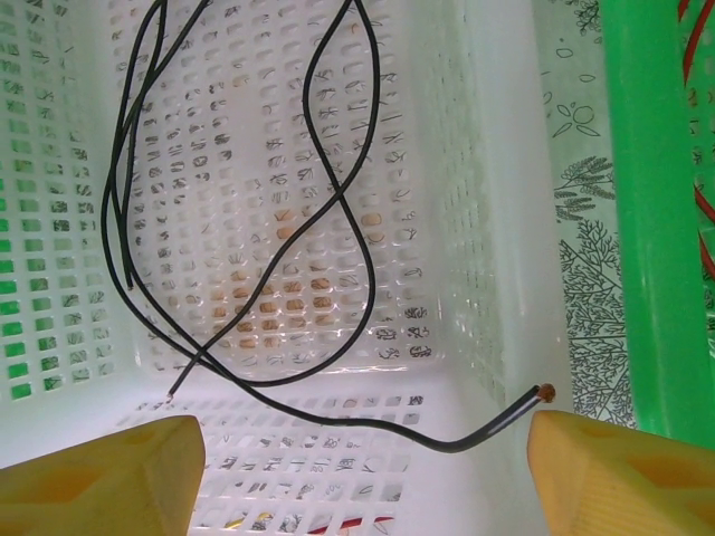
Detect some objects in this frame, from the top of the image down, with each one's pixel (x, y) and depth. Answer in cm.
green plastic basket: [664, 132]; 10.1 cm
black wire: [116, 150]; 25.5 cm
white plastic basket: [453, 202]; 17.8 cm
black wire: [123, 217]; 25.7 cm

